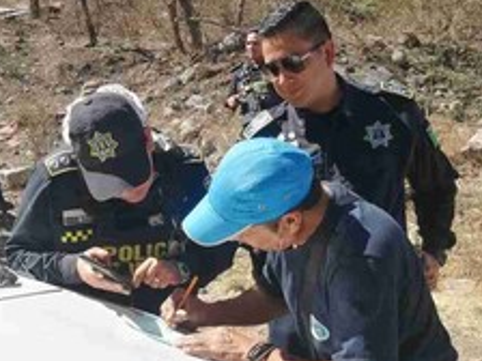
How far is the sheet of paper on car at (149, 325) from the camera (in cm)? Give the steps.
Edge pixels: (118, 313), (180, 338)
Actual size ~ 15.8 cm
Size in the image = sqrt((180 - 118)**2 + (338 - 313)**2) = 67 px
Focal length ~ 890 px
Distance from the camera = focal length * actual size / size in the image = 890 * 15.8 / 67 = 209.9 cm
